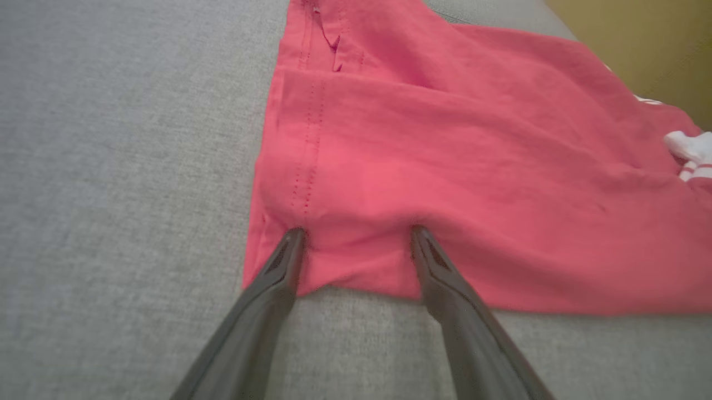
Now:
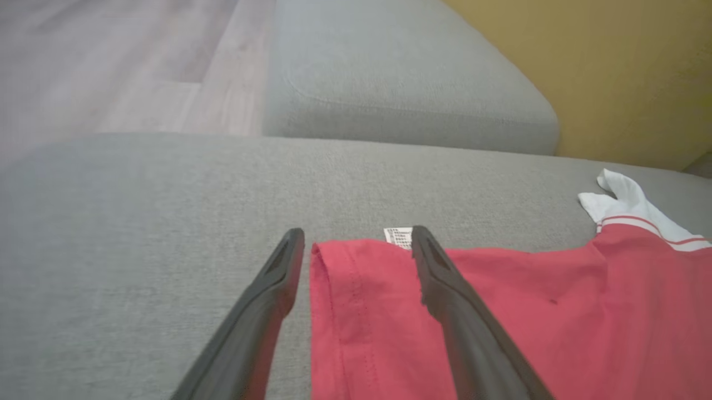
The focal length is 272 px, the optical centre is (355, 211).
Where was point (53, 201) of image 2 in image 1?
out of view
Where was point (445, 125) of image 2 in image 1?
hidden
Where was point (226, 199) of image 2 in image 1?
out of view
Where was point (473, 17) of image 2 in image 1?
out of view
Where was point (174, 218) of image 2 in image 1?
out of view
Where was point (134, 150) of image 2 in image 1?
out of view
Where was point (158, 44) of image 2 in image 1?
out of view
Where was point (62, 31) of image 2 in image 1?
out of view
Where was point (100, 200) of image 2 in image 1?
out of view
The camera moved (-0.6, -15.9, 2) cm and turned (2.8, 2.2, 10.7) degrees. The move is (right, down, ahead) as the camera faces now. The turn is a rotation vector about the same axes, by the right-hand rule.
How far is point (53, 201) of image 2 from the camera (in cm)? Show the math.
In image 1: out of view, so can't triangulate
Depth ≈ 18.8 cm
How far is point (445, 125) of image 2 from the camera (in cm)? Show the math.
In image 1: hidden, so can't triangulate
Depth ≈ 44.6 cm
